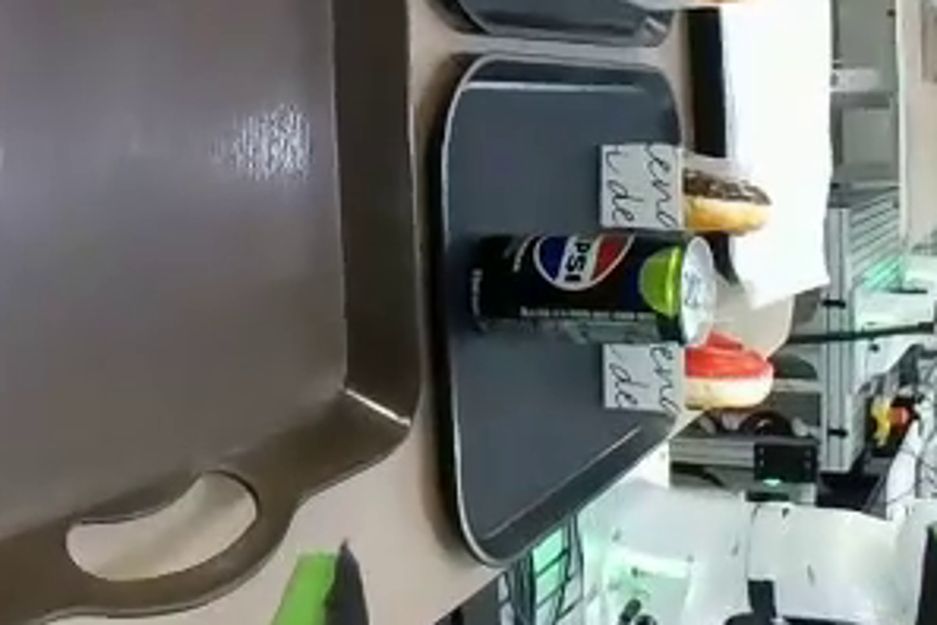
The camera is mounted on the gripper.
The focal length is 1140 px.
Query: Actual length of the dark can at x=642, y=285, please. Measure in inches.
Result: 4.6 inches
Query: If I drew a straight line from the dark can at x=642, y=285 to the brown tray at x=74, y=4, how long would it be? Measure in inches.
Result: 11.0 inches
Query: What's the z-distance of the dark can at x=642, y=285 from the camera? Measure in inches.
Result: 20.1 inches
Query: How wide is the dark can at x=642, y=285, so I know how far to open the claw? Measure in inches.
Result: 2.0 inches
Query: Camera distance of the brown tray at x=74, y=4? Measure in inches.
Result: 12.9 inches
